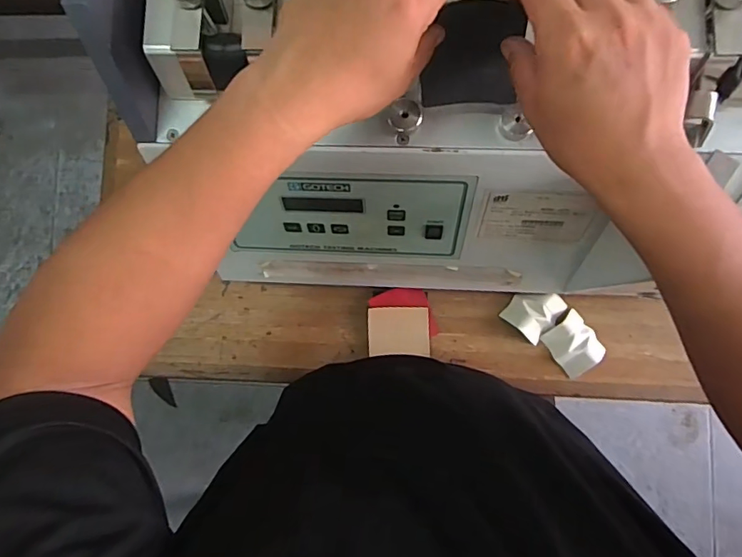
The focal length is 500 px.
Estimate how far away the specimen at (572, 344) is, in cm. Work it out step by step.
Edge pixels: (556, 324), (592, 368)
Physical span ≈ 6.7 cm
Span in the image = √((592 − 556)² + (368 − 324)²) = 57 px
Depth = focal length × physical span / span in the image = 500 × 6.7 / 57 = 58.8 cm
